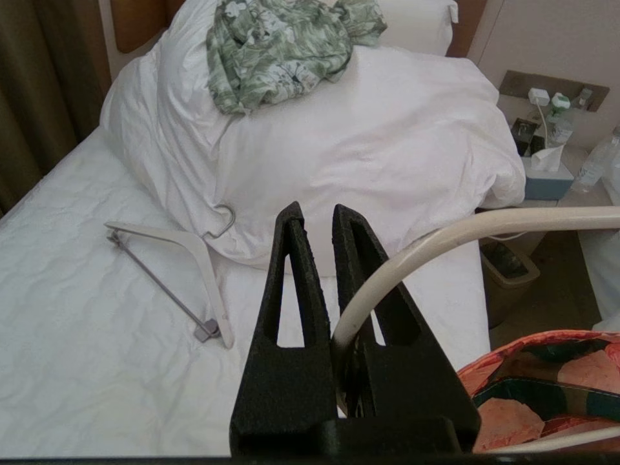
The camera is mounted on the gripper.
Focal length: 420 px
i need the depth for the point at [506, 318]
roughly 62.3 inches

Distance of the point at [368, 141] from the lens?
roughly 36.0 inches

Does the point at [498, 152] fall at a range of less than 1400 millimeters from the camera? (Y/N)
Y

